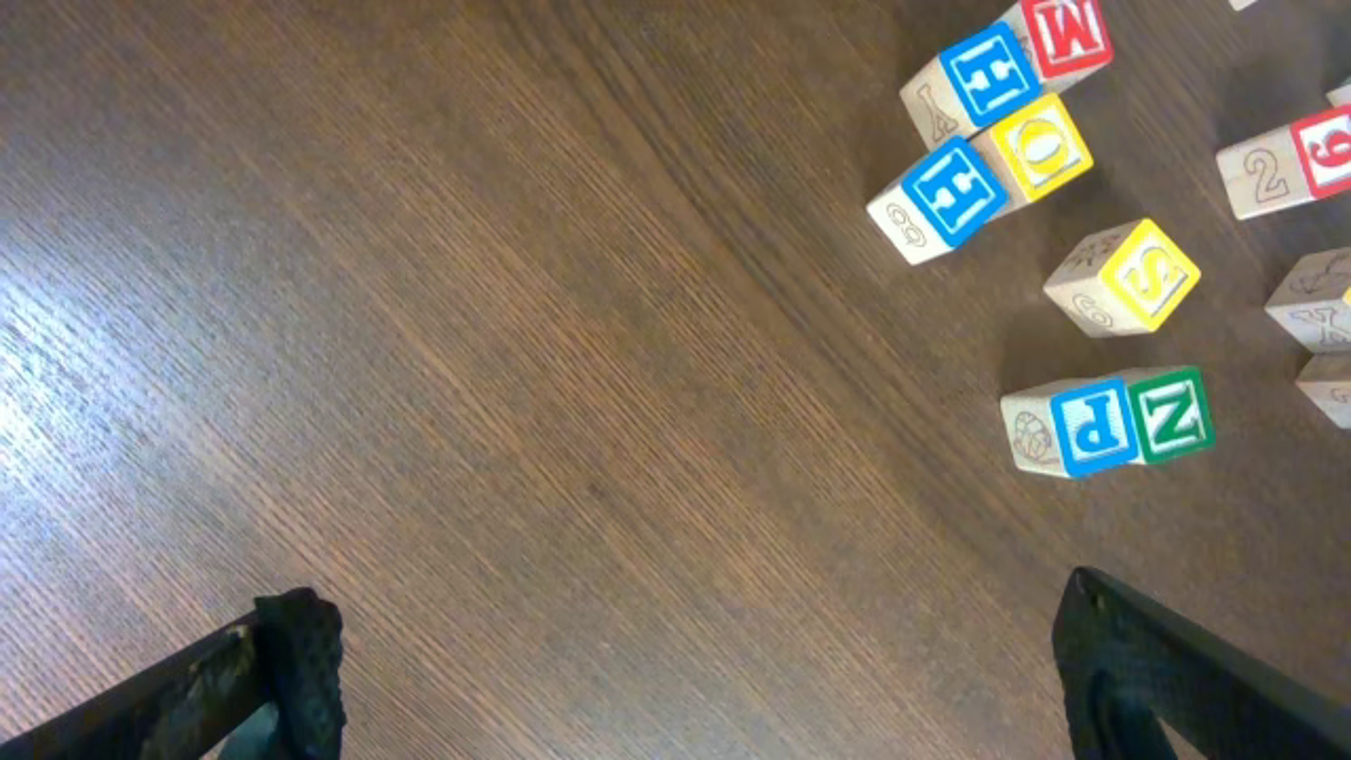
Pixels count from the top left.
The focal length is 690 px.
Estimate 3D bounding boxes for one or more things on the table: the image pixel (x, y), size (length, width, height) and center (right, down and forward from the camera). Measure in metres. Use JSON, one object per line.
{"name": "wooden letter block", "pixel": [938, 205], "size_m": [0.035, 0.031, 0.030], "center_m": [0.093, -0.063, 0.252]}
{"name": "wooden letter block", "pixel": [1077, 429], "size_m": [0.034, 0.033, 0.030], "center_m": [0.144, 0.017, 0.256]}
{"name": "wooden letter block", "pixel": [984, 79], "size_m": [0.037, 0.030, 0.030], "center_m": [0.107, -0.106, 0.255]}
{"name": "wooden letter block", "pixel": [1128, 279], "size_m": [0.036, 0.035, 0.031], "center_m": [0.165, -0.037, 0.259]}

